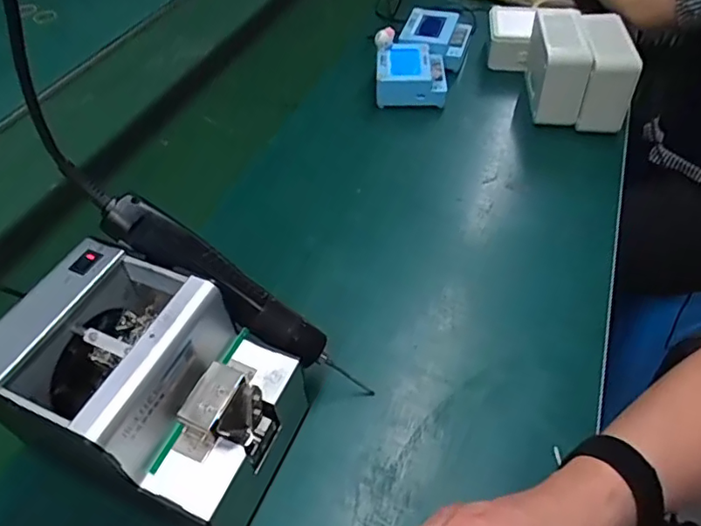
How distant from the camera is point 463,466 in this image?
0.440 metres

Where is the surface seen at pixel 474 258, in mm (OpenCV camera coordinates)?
(132, -5, 574)

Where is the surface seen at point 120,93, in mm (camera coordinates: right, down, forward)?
(-389, -288, 907)

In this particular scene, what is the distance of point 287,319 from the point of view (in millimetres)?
440

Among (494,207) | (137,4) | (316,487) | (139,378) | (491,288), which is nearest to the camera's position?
(139,378)

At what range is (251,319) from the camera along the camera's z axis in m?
0.431

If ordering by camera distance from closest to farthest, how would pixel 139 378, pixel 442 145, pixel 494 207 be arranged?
pixel 139 378
pixel 494 207
pixel 442 145

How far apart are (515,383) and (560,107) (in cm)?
37.9

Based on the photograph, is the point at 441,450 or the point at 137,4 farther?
the point at 137,4

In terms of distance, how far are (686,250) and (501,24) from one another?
447 mm

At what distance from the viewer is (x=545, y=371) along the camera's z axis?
1.612 feet

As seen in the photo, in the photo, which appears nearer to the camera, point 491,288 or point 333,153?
point 491,288

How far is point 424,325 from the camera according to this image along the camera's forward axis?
0.523 metres

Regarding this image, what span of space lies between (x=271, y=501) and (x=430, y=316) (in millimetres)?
218

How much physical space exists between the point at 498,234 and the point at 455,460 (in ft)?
0.841

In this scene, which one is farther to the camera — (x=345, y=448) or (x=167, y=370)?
(x=345, y=448)

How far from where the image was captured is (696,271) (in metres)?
0.829

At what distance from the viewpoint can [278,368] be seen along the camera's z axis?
409mm

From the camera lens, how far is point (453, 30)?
2.683ft

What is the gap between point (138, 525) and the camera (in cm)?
40.2

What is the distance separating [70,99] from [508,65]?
706 millimetres

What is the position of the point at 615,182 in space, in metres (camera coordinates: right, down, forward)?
(0.316, -0.097, 0.636)

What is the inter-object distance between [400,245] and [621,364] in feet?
1.842
